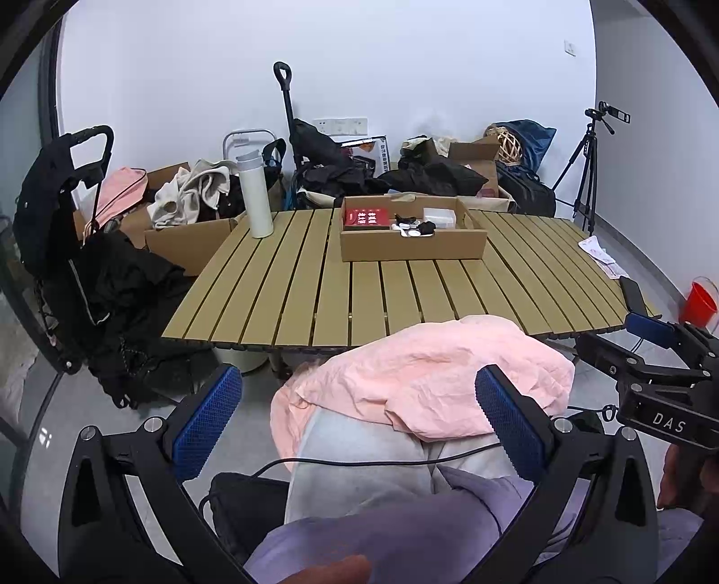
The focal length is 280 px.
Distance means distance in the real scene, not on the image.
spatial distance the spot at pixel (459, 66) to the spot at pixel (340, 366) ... 136cm
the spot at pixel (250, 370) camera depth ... 89cm
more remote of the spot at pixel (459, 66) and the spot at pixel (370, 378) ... The spot at pixel (459, 66)
